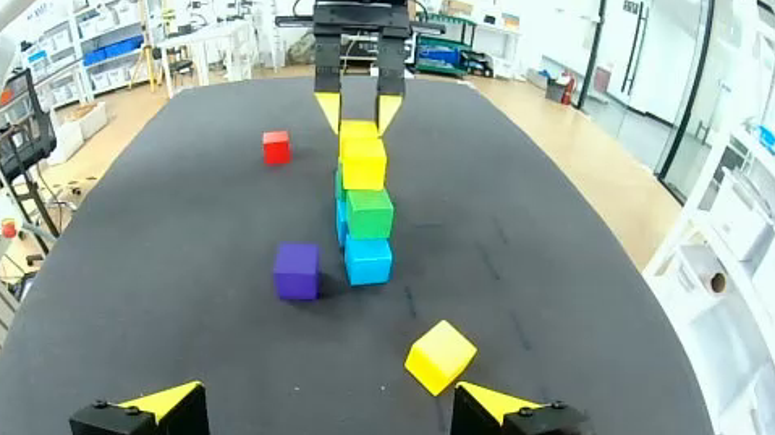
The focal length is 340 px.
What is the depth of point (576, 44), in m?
3.112
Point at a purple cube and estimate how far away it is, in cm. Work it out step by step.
Pixel: (296, 264)
Opposite edges: (296, 243), (296, 299)
Span in pixels = 299 - 243 = 56 px
Actual span: about 4.2 cm
Distance from the camera = focal length * actual span / span in pixels = 340 * 4.2 / 56 = 25.5 cm
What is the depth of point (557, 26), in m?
3.257
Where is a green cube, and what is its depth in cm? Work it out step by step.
Pixel: (369, 207)
Opposite edges: (369, 192), (372, 239)
Span in pixels = sqrt((372 - 369)^2 + (239 - 192)^2) = 47 px
Actual span: about 3.5 cm
Distance from the camera = focal length * actual span / span in pixels = 340 * 3.5 / 47 = 25.3 cm
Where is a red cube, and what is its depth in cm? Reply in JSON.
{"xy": [275, 141], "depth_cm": 37.7}
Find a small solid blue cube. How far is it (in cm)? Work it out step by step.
Pixel: (369, 256)
Opposite edges: (345, 261), (392, 261)
Span in pixels = 392 - 345 = 47 px
Actual span: about 3.5 cm
Distance from the camera = focal length * actual span / span in pixels = 340 * 3.5 / 47 = 25.3 cm
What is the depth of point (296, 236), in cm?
30.6
